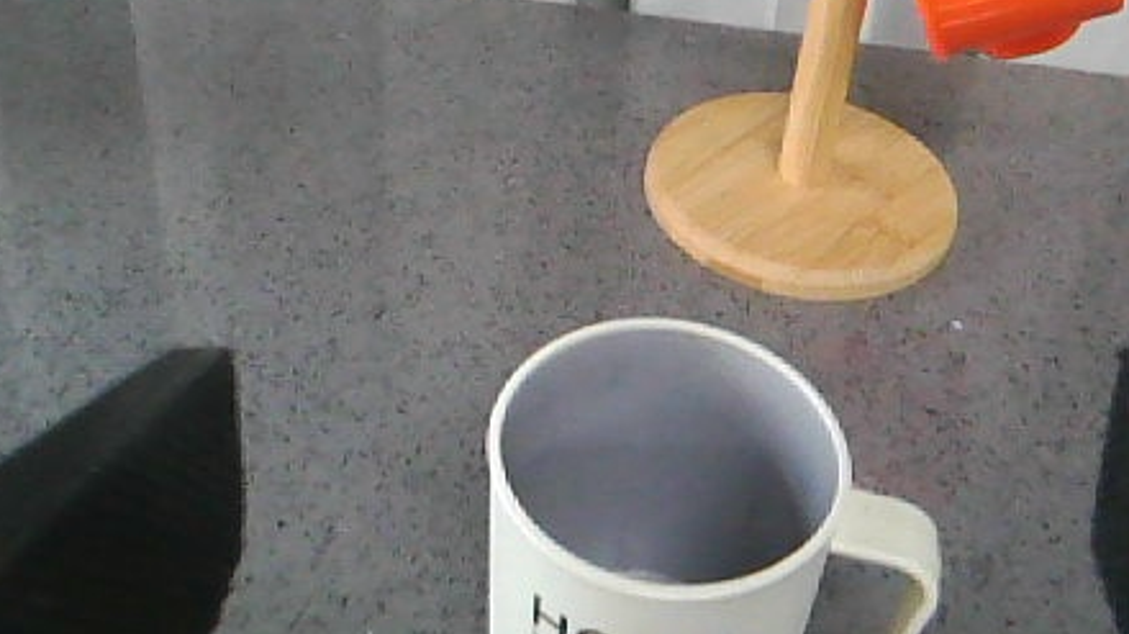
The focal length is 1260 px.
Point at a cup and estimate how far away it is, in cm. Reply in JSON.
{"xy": [676, 499], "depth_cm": 35.7}
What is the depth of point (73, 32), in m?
0.59
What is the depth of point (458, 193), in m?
0.52
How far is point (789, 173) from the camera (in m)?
0.53
